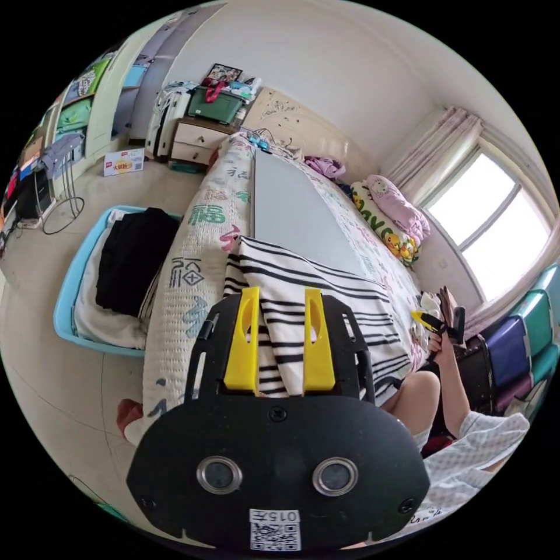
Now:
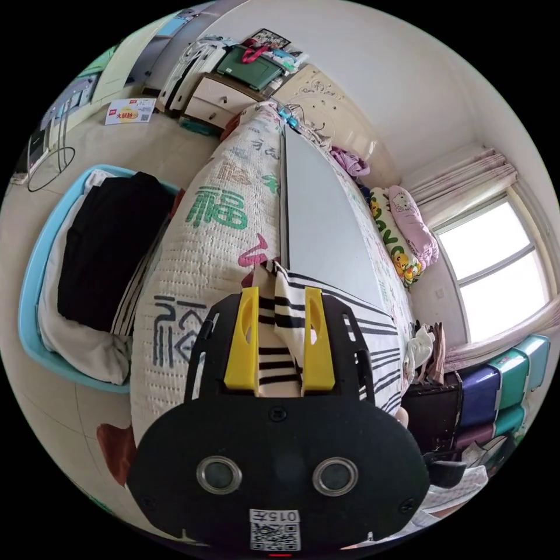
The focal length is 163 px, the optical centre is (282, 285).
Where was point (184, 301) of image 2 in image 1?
[188, 258]
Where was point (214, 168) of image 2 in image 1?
[201, 194]
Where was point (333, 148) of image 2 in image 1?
[307, 158]
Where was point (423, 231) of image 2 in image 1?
[405, 207]
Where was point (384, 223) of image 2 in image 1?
[369, 212]
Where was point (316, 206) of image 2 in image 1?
[282, 204]
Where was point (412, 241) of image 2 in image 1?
[398, 219]
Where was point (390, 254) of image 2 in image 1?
[381, 238]
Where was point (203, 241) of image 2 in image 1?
[198, 230]
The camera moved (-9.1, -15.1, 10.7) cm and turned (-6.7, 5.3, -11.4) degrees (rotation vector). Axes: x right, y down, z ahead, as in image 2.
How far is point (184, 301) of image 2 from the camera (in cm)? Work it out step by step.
Match in image 1: (188, 258)
Lens distortion: too large to triangulate
Estimated depth ≈ 17.2 cm
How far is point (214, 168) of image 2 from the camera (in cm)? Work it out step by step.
Match in image 1: (201, 194)
Lens distortion: too large to triangulate
Estimated depth ≈ 30.1 cm
